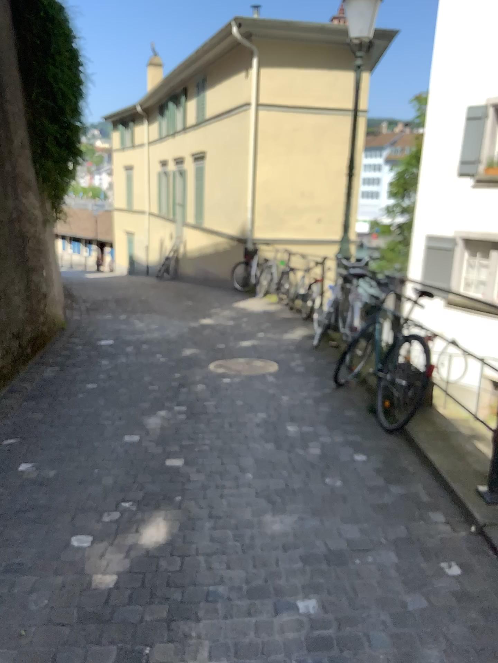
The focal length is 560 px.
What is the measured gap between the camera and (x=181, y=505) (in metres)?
2.84

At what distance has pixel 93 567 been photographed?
2.32 m

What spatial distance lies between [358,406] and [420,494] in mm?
1534

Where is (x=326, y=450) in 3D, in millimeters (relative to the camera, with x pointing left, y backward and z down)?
(-484, -3539, 765)

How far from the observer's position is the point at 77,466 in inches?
130

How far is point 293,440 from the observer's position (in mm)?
3717

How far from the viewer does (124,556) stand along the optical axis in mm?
2393

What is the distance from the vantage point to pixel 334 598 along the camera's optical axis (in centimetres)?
212

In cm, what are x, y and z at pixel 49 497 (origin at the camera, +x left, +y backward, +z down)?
(105, -293, 88)

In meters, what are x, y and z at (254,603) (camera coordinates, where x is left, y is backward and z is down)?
(-0.02, -2.10, 1.03)

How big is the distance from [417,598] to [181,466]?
5.23 ft

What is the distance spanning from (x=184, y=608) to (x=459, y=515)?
4.66 ft

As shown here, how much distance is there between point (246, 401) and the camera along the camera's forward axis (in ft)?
14.9

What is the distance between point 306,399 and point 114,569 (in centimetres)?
258

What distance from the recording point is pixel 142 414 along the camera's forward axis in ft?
13.9

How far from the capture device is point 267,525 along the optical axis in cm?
264

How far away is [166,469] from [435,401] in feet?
7.09
